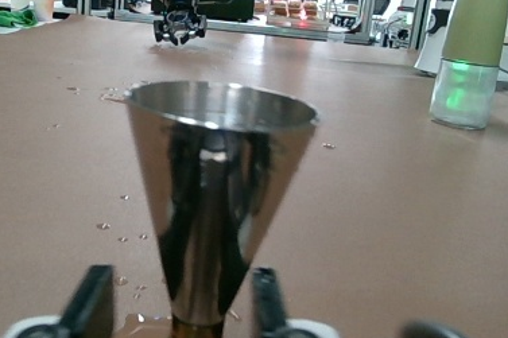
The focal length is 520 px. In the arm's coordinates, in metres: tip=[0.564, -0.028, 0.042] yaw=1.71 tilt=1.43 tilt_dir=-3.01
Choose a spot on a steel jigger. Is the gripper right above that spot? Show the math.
Steel jigger: at (213, 189)
Spot straight below the gripper: (181, 310)
Error right in the image ≈ 0.006 m
Error up in the image ≈ -0.038 m, after correcting for the viewing angle (in raw pixels, the point is above the landing spot)
Image right, in the arm's axes = (cos(yaw), sin(yaw)) = (cos(1.71), sin(1.71)) = (-0.139, 0.990)
Image up, in the arm's axes = (-sin(yaw), cos(yaw)) = (-0.990, -0.139)
Move = error right * image right + error up * image up = 0.006 * (-0.139, 0.990) + (-0.038) * (-0.990, -0.139) = (0.037, 0.011) m
New position = tip + move = (0.564, -0.028) + (0.037, 0.011) = (0.601, -0.017) m
Distance to move = sqrt(0.037^2 + 0.011^2) = 0.039 m
Lined up (within 0.02 m)? 0.039 >= 0.02, so no
